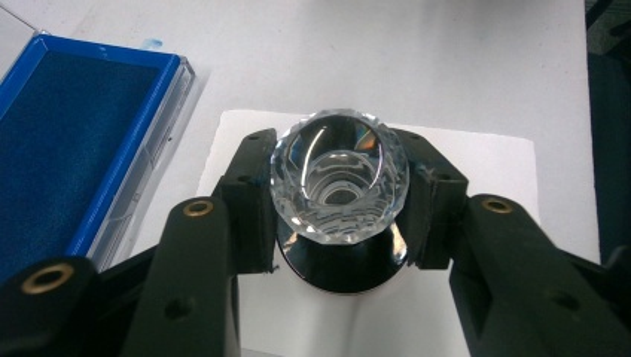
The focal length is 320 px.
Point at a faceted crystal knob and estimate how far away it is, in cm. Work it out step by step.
Pixel: (332, 140)
Edges: (271, 177), (407, 177)
Size in pixels = 407 - 271 = 136 px
True size ≈ 3.9 cm
Depth = focal length · true size / size in pixels = 320 · 3.9 / 136 = 9.2 cm
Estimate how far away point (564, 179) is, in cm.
13.6
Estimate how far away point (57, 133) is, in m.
0.15
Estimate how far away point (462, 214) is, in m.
0.08
